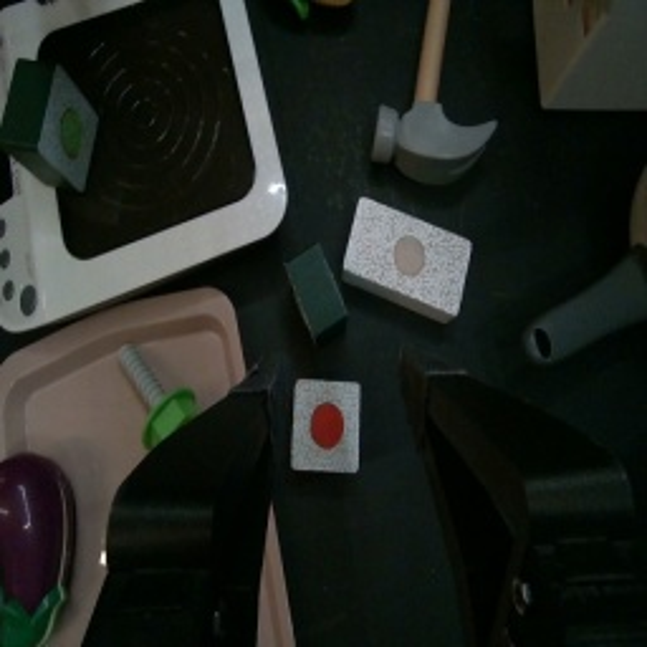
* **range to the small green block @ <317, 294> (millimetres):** 203
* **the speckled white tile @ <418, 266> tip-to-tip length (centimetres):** 6
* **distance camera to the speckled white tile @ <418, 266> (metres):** 0.22
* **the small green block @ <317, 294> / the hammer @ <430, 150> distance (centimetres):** 9
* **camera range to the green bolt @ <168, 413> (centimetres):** 20
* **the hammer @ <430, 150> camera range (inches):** 9
